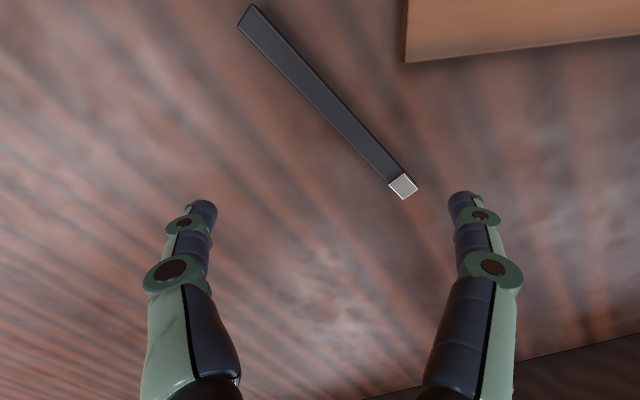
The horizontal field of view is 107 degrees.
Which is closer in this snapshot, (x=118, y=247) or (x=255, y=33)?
(x=255, y=33)

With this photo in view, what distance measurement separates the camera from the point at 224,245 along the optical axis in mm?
238

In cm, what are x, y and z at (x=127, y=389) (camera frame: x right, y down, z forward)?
(-35.0, 34.4, 43.3)

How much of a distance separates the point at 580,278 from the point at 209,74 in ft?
1.258

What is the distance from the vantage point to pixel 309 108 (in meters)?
0.167

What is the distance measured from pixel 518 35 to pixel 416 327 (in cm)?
29.9

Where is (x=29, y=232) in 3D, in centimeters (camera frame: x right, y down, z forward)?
(-29.3, 3.3, 24.0)

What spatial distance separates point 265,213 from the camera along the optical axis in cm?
21.6

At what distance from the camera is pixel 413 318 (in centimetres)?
28.7

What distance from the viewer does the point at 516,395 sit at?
1.003ft

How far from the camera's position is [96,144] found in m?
0.188

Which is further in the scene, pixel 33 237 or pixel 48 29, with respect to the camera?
pixel 33 237

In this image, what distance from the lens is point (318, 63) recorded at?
0.152 m

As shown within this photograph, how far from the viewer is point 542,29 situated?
0.128 metres

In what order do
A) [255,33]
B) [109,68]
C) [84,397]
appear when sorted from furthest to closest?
1. [84,397]
2. [109,68]
3. [255,33]

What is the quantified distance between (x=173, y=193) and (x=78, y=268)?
6.80 inches

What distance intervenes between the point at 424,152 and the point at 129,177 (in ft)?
0.794

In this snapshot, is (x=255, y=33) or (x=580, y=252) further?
(x=580, y=252)

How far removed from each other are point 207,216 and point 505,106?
195 mm

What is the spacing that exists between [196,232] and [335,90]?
0.129 m

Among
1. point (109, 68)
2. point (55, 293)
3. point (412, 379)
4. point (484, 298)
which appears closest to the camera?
point (484, 298)

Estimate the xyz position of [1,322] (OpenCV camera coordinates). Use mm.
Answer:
(-443, 170, 331)

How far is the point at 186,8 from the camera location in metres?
0.141
